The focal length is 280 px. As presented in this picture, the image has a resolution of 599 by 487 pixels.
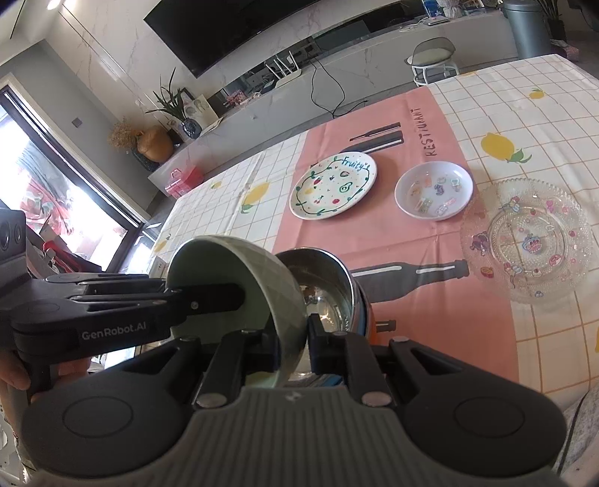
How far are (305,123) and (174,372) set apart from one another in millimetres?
1887

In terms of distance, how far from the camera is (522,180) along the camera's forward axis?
0.229m

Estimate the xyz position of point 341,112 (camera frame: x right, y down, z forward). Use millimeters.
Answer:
(282, -856, 1558)

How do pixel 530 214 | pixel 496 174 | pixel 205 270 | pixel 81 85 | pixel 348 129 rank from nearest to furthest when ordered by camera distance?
pixel 205 270 < pixel 530 214 < pixel 496 174 < pixel 348 129 < pixel 81 85

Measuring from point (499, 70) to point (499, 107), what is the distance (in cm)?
17.6

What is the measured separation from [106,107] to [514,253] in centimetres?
312.4

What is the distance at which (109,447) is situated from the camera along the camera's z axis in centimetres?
3.4

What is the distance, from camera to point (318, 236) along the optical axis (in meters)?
0.378

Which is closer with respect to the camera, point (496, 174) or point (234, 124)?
point (496, 174)

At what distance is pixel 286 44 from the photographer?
1515 millimetres

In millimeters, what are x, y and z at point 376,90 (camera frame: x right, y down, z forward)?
(497, -991, 1457)

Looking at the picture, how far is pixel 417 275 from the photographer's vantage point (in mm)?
262

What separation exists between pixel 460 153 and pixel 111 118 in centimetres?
299.8

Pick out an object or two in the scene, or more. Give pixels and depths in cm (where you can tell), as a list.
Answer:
- bright window (56, 180)
- large dark television (240, 26): 135.6 cm

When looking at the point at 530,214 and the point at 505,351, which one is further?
the point at 530,214

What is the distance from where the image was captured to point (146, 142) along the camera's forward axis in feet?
6.824

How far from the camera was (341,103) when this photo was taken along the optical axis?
5.188ft

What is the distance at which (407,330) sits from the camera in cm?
23.6
